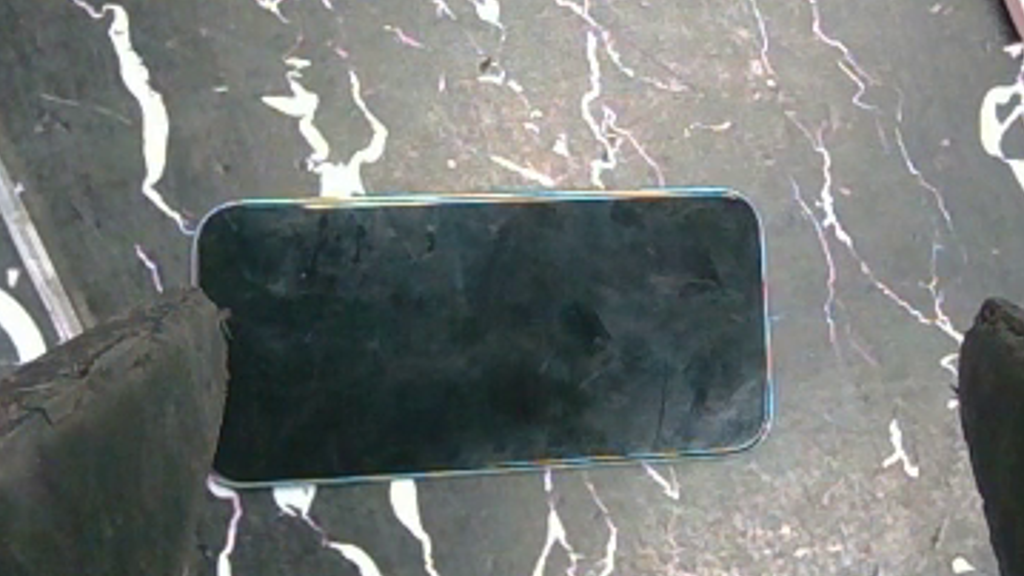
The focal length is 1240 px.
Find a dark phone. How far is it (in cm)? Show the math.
Position in the image: (483, 335)
Opposite edges: (478, 197), (488, 471)
Size in pixels = sqrt((488 - 478)^2 + (471 - 197)^2) = 274 px
Actual size ≈ 6.9 cm
Distance from the camera = focal length * actual size / size in pixels = 1240 * 6.9 / 274 = 31.2 cm
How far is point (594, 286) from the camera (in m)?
0.321
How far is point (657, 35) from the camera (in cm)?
34.0
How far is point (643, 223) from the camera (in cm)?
32.4
